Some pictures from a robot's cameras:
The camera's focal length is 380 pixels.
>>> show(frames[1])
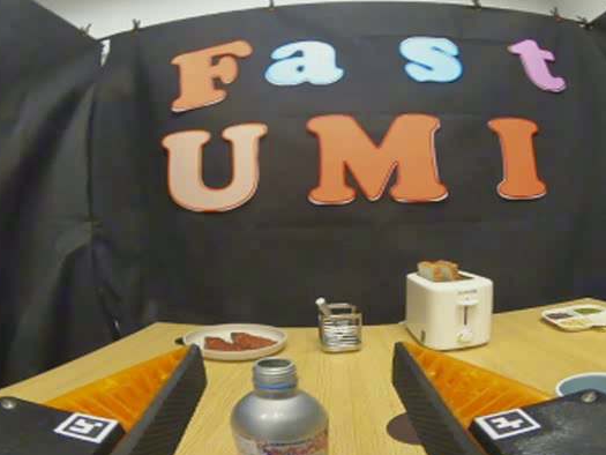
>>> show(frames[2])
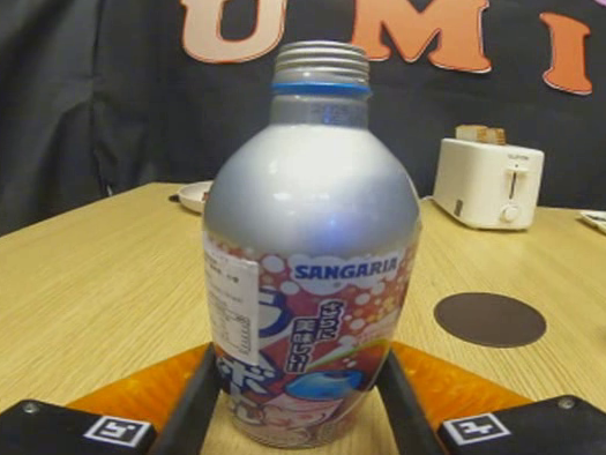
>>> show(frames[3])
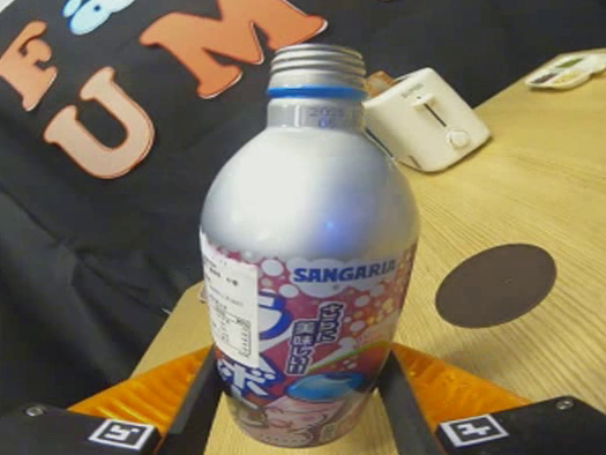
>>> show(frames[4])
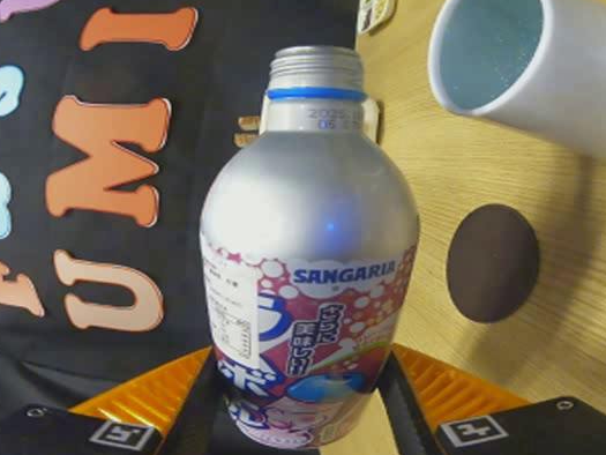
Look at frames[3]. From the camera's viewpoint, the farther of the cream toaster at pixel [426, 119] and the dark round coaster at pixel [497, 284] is the cream toaster.
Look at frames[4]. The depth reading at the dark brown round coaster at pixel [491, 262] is 0.235 m.
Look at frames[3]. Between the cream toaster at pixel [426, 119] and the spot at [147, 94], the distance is 0.683 m.
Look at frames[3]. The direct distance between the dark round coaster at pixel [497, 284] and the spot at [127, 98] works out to 0.920 m.
